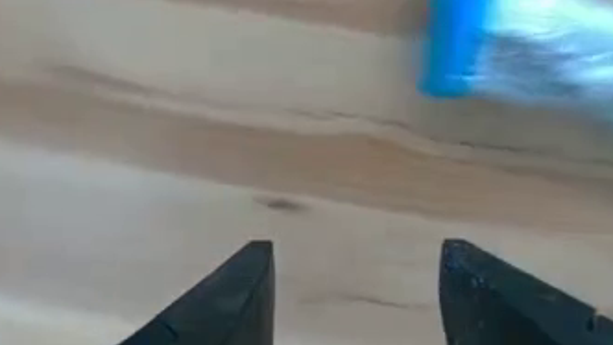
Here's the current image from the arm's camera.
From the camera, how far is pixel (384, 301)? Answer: Roughly 0.162 meters
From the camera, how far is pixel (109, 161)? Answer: Roughly 0.160 meters
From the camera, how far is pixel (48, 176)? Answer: Roughly 0.161 meters
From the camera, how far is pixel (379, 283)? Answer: Roughly 0.161 meters
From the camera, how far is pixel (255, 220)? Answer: Roughly 0.160 meters
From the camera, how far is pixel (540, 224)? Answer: Roughly 0.156 meters
